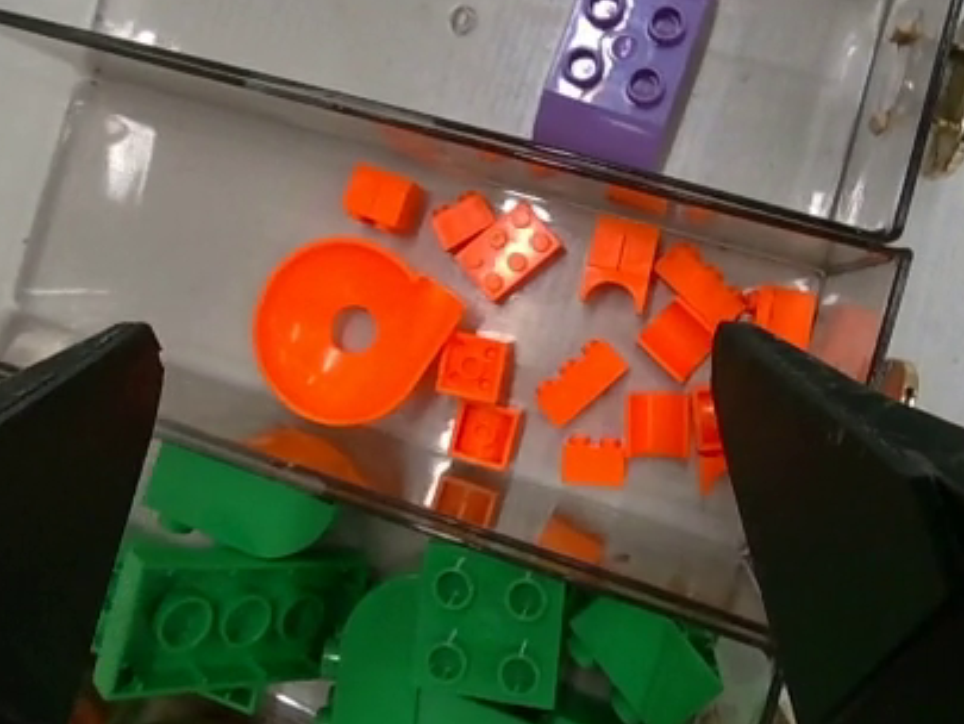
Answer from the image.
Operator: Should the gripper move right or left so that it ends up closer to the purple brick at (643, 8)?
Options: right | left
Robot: right
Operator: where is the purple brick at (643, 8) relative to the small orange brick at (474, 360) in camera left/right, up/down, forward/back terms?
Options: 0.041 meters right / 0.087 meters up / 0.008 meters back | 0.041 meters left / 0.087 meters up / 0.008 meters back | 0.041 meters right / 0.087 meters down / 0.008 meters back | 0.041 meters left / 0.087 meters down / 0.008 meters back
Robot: 0.041 meters right / 0.087 meters up / 0.008 meters back
